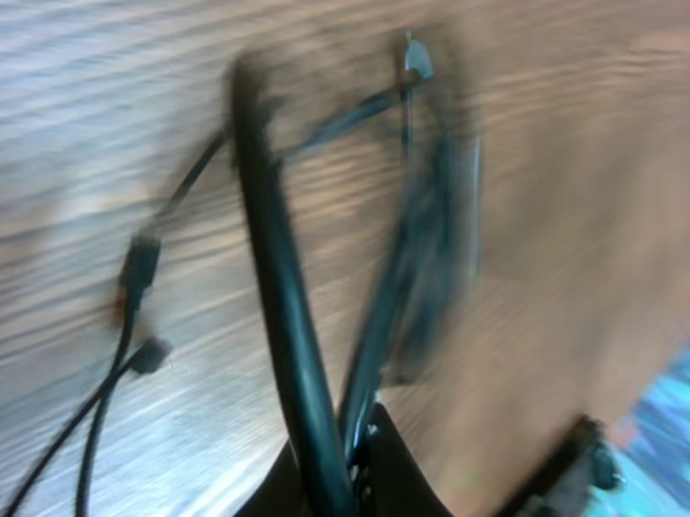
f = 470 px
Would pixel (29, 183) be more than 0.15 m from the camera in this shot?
Yes
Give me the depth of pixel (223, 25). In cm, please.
23.5
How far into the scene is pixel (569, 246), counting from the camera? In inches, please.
17.7
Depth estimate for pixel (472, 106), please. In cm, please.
34.6
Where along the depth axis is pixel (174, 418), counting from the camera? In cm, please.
24.4
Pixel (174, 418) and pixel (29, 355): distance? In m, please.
0.075
